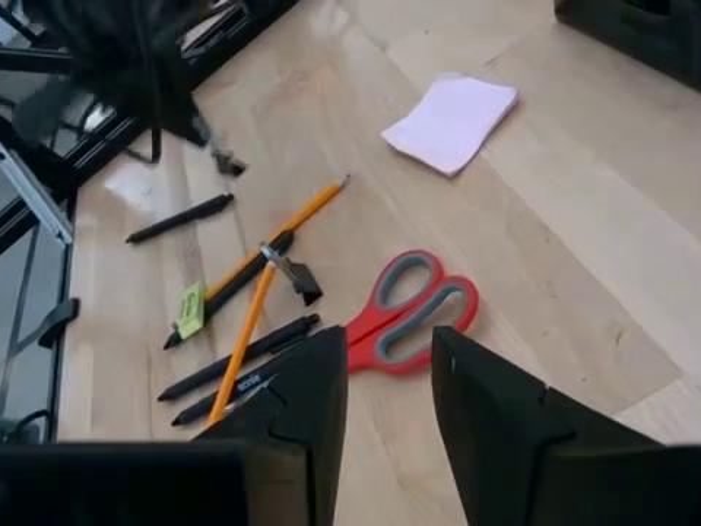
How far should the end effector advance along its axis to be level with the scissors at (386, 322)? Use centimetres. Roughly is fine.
15 centimetres
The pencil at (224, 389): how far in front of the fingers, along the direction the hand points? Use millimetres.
169 millimetres
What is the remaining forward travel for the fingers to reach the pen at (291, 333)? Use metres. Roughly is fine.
0.19 metres
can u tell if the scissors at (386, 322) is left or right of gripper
Right
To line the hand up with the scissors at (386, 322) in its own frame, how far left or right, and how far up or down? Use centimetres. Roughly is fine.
Right: 2 centimetres; down: 7 centimetres
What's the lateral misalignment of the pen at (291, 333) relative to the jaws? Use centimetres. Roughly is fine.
Left: 4 centimetres
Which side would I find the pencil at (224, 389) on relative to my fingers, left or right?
Left
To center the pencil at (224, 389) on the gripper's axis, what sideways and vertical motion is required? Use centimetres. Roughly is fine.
Left: 9 centimetres; down: 13 centimetres
